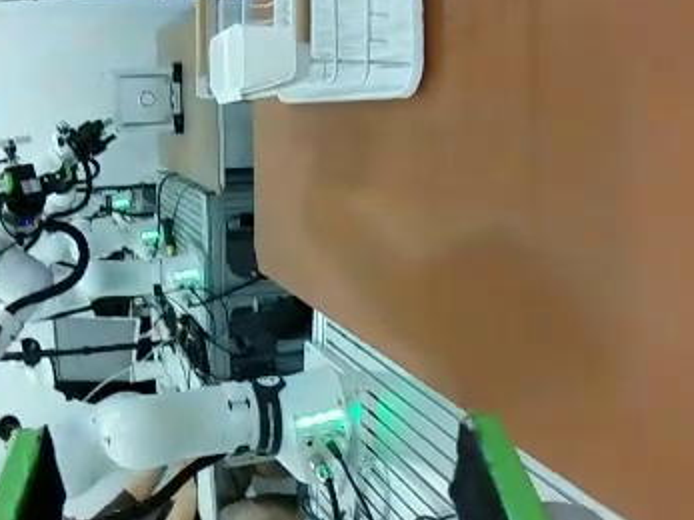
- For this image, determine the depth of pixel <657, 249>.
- 1.5 feet
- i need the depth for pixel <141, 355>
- 10.4 feet
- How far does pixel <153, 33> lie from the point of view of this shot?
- 11.4 feet
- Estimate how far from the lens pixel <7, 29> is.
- 10.4 feet
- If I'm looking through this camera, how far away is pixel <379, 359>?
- 3.4 feet
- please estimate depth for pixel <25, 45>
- 10.5 feet
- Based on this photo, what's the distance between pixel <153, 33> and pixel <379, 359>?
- 9.6 feet
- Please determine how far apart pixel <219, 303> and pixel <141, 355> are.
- 3.8 feet
